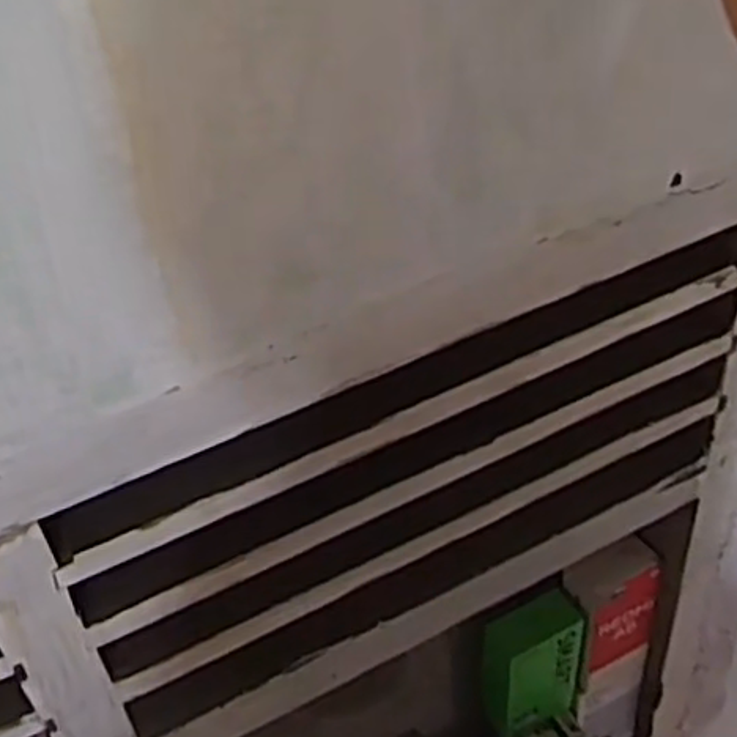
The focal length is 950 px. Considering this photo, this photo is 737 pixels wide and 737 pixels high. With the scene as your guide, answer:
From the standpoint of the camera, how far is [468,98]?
1.715 feet

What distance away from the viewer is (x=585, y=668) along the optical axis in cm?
111.4

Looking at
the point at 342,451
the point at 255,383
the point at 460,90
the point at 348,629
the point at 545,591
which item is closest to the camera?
the point at 460,90

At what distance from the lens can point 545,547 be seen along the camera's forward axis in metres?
0.870

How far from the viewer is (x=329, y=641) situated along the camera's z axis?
77.7cm

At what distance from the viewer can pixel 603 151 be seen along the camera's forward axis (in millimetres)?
605

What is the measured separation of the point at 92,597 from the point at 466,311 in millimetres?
314

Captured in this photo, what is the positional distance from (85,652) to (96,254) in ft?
1.016

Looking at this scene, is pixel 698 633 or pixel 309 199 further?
pixel 698 633

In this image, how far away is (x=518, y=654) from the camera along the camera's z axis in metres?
1.032

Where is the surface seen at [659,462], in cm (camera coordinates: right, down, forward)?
(26.7, 8.6, 88.0)

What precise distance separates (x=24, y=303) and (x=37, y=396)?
59mm

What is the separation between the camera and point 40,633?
2.014 ft

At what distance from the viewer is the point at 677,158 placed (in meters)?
0.643

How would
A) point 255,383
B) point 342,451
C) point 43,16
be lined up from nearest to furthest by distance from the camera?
1. point 43,16
2. point 255,383
3. point 342,451

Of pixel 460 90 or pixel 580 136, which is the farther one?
pixel 580 136

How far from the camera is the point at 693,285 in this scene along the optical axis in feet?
2.426

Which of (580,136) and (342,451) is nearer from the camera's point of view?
(580,136)

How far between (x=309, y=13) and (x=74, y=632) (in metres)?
0.419

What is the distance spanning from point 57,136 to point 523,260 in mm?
306

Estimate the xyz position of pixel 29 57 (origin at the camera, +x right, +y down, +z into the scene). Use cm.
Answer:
(-14.5, -13.3, 40.6)

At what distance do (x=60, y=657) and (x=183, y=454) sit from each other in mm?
181

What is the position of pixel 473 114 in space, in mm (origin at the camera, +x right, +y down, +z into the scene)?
(58, -140, 530)
